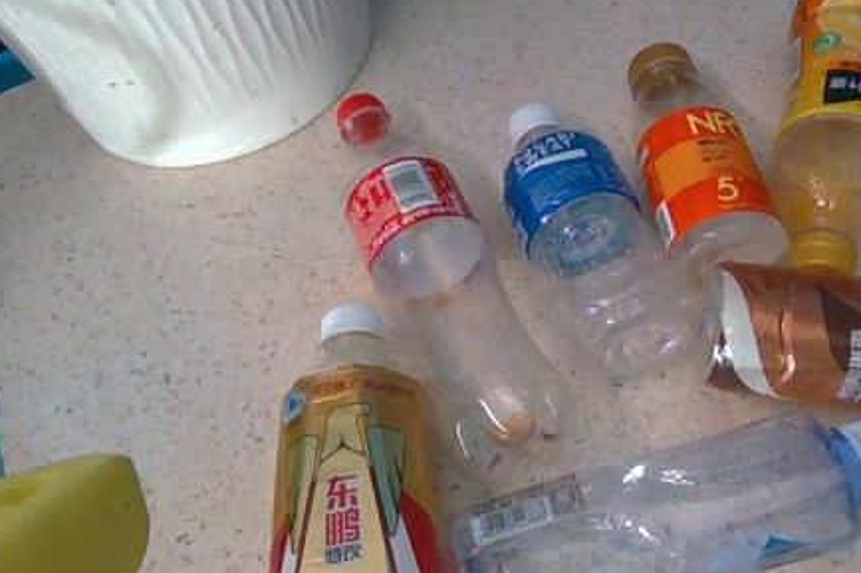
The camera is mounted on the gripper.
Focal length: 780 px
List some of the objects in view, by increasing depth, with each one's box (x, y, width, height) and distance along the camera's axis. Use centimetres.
1. clear plastic bottle: [337, 93, 238, 383]; 33.3 cm
2. clear plastic bottle: [627, 44, 161, 242]; 36.3 cm
3. clear plastic bottle: [504, 103, 204, 278]; 37.1 cm

